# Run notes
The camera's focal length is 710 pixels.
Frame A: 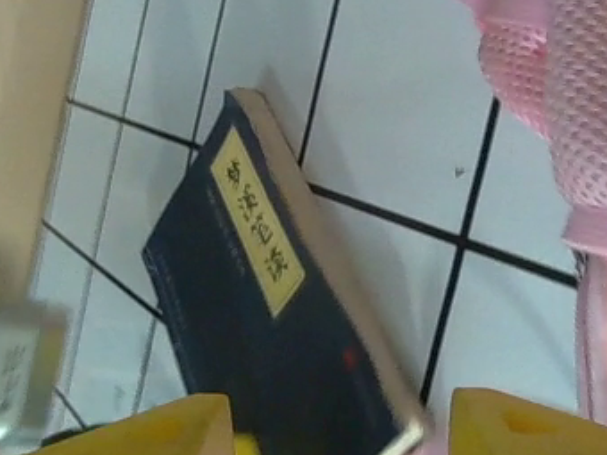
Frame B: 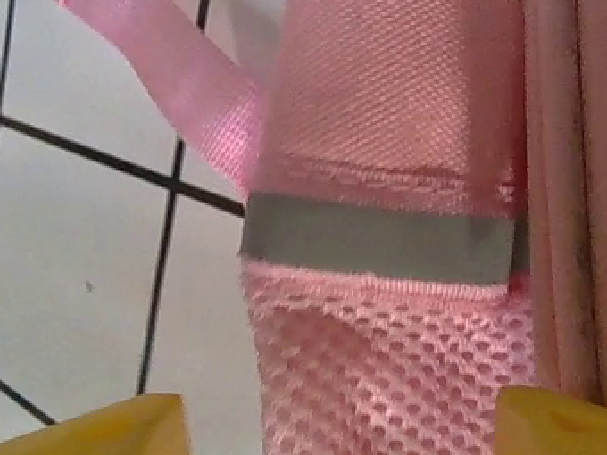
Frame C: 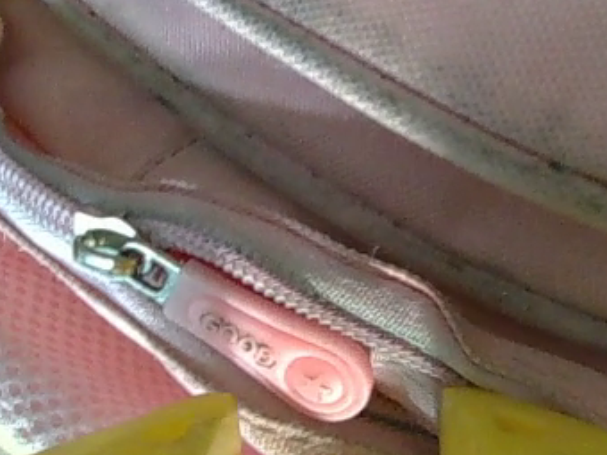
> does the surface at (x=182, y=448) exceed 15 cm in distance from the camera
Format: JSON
{"estimate": false}
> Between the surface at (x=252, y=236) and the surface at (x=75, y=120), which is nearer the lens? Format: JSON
{"estimate": "surface at (x=252, y=236)"}
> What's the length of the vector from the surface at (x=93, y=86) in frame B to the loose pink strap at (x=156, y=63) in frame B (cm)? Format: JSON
{"estimate_cm": 3.8}
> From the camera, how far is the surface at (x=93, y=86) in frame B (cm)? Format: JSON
{"estimate_cm": 23.5}
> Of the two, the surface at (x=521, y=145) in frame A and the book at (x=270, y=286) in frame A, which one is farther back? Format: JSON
{"estimate": "book at (x=270, y=286) in frame A"}
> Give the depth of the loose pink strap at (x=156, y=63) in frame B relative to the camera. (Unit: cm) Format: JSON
{"estimate_cm": 20.9}
